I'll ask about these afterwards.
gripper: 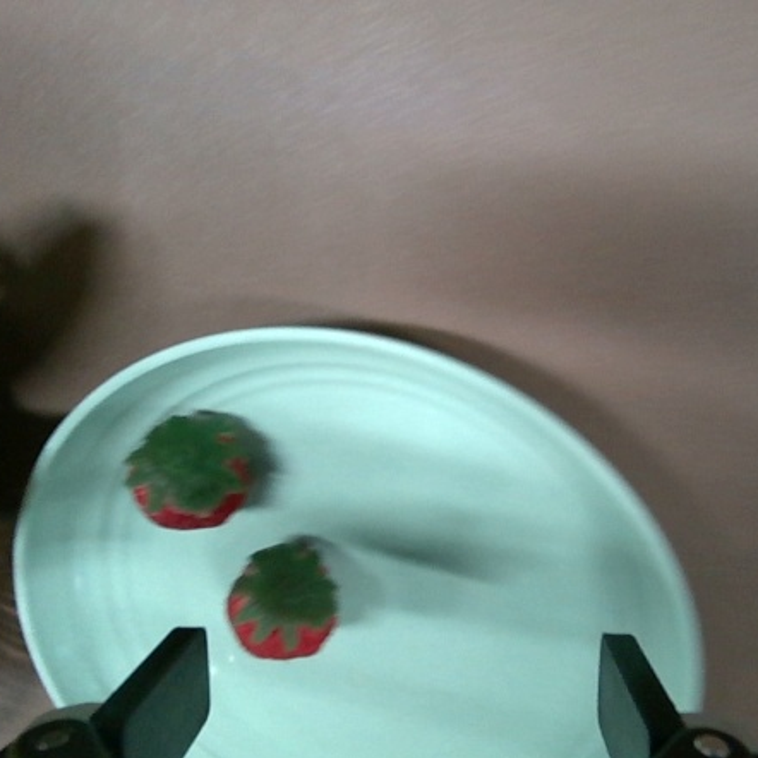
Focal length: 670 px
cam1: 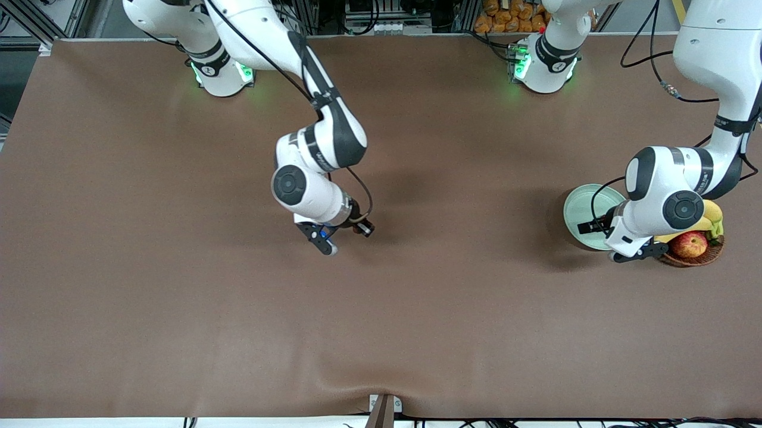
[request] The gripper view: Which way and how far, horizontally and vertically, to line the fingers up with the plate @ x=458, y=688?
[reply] Just 0.6 inches to the right and 1.1 inches down.
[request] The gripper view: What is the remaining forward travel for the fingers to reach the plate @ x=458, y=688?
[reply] 1.8 inches along the approach axis.
